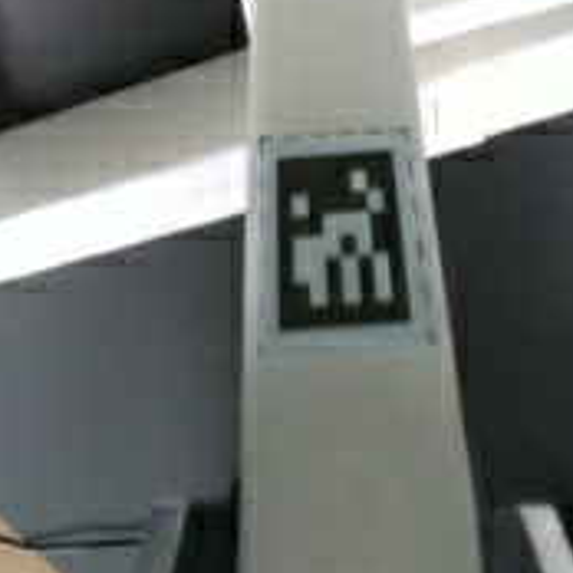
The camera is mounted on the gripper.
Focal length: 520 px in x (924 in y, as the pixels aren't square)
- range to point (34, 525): 0.44 m
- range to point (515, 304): 0.28 m
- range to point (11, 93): 0.22 m
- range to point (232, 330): 0.30 m
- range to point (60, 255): 0.22 m
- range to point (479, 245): 0.26 m
